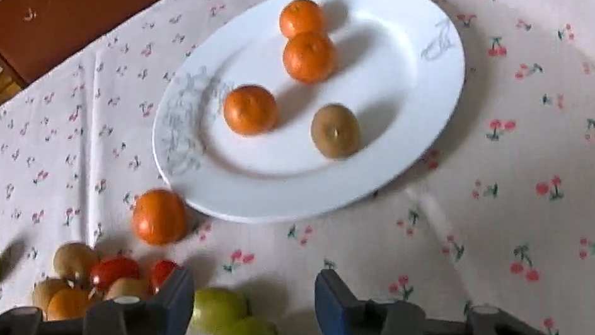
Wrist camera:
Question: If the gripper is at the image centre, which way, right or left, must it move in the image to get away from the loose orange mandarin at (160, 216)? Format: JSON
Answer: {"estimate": "right"}

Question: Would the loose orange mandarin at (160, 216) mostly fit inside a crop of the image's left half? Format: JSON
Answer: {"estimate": "yes"}

